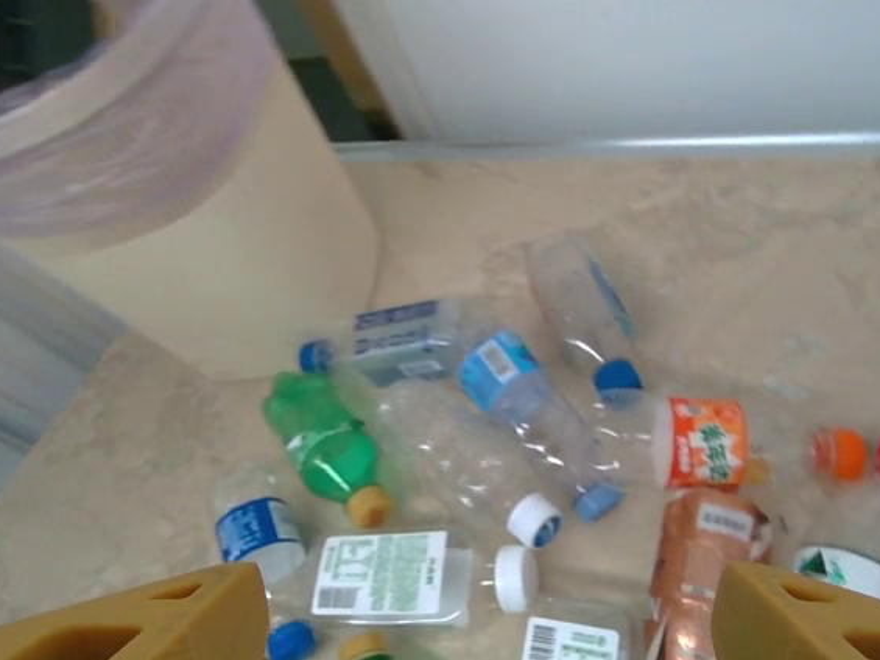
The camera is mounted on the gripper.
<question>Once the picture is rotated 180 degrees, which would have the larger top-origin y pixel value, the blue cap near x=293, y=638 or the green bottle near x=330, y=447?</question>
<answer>the green bottle</answer>
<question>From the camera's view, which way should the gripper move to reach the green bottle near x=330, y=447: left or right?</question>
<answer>left</answer>
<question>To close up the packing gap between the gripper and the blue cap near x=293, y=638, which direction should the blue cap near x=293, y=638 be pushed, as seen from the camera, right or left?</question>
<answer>right</answer>
